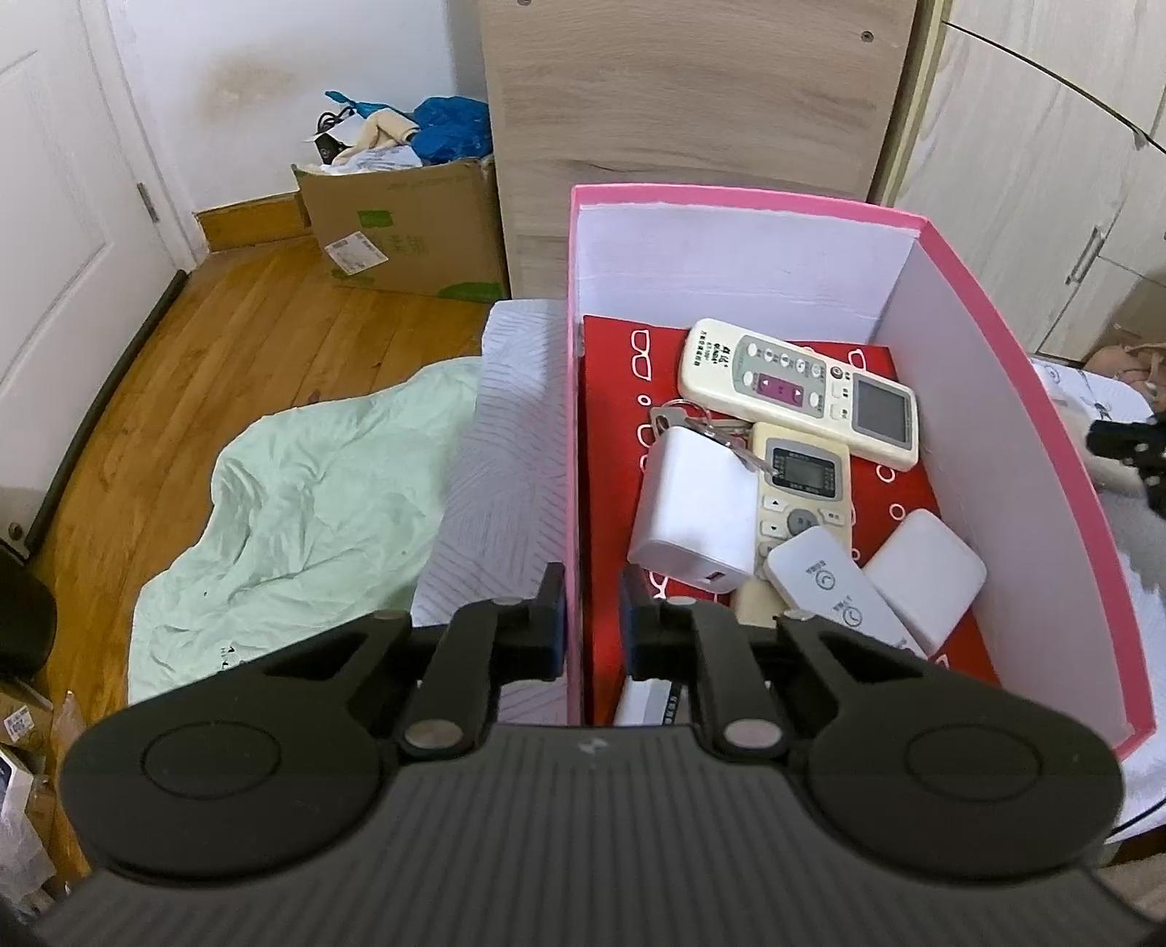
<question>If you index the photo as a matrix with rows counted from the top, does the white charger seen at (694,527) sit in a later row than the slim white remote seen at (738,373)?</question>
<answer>yes</answer>
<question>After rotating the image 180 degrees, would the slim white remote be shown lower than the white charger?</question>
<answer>yes</answer>
